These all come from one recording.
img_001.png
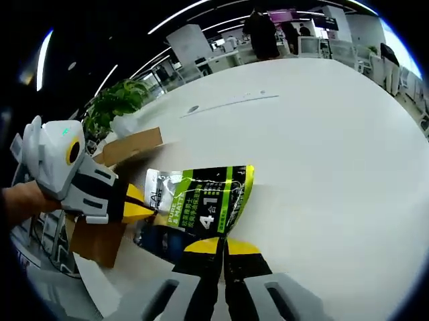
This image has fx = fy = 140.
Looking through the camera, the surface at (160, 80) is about one hundred seventy-three inches away.
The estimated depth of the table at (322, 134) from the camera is seven inches.
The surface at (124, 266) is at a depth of six inches.
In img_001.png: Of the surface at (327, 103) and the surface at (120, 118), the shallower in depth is the surface at (327, 103).
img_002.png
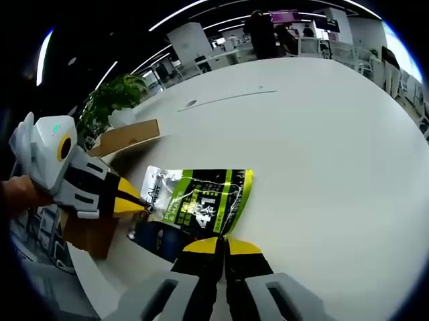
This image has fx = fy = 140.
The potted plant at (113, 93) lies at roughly seventeen inches from the camera.
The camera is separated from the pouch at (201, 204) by six inches.
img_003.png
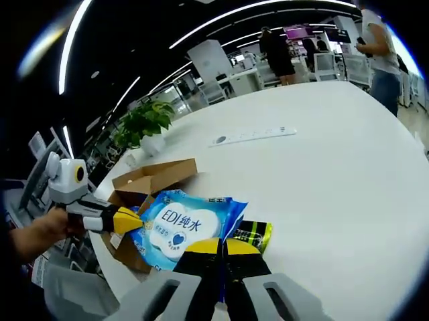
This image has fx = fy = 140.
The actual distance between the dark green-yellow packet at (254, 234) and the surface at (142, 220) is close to seven inches.
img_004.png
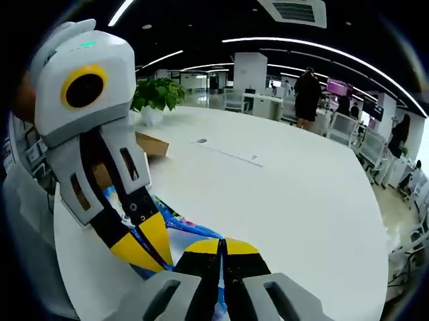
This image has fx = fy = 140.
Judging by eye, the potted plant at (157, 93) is twenty-five inches from the camera.
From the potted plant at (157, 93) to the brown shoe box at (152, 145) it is eighteen inches.
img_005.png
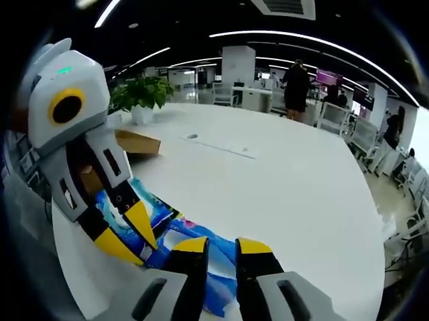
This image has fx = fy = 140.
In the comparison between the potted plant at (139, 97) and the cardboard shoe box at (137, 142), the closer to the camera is the cardboard shoe box.
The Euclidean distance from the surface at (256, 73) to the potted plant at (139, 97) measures two hundred twenty-one inches.
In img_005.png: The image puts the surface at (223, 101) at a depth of one hundred twenty-one inches.
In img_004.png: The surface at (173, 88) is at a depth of twenty-six inches.
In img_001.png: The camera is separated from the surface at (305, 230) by four inches.
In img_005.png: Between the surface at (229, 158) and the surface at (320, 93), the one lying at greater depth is the surface at (320, 93).
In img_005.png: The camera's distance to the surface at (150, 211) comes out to eight inches.
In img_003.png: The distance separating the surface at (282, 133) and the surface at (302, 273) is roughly fourteen inches.
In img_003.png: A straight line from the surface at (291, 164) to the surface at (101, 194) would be fifty-one inches long.
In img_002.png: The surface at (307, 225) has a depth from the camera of four inches.
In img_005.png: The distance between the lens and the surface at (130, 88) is twenty-one inches.
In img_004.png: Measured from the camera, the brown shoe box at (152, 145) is fourteen inches away.
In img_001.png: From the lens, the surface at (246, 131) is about nine inches away.
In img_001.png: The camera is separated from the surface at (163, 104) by twenty-seven inches.
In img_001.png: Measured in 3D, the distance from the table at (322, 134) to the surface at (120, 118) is thirty inches.
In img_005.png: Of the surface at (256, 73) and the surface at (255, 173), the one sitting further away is the surface at (256, 73).
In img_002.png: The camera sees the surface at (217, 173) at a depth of seven inches.
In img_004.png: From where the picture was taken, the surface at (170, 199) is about eleven inches away.
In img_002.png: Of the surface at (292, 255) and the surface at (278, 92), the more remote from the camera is the surface at (278, 92).
